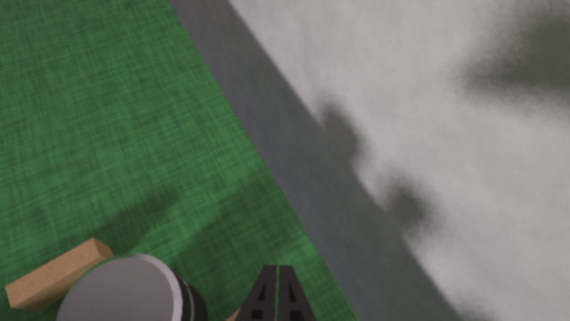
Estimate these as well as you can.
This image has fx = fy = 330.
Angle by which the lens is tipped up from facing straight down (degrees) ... 29°
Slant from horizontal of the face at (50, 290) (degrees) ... 89°
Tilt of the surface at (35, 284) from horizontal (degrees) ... 0°
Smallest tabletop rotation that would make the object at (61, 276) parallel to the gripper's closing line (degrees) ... 36°
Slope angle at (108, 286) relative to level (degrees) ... 0°
